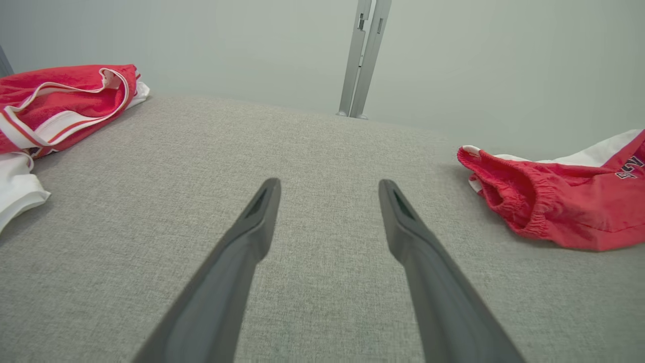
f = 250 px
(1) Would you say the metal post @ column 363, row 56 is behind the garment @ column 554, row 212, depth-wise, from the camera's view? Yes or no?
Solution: Yes.
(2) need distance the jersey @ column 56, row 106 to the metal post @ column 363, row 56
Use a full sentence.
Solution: Between the jersey @ column 56, row 106 and the metal post @ column 363, row 56, the distance is 62.5 centimetres.
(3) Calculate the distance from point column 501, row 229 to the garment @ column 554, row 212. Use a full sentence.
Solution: The 3D distance between point column 501, row 229 and the garment @ column 554, row 212 comes to 4.7 centimetres.
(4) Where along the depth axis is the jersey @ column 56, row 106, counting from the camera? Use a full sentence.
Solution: The distance from the camera to the jersey @ column 56, row 106 is 25.7 centimetres.
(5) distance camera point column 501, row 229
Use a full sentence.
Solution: The camera's distance to point column 501, row 229 comes out to 24.3 centimetres.
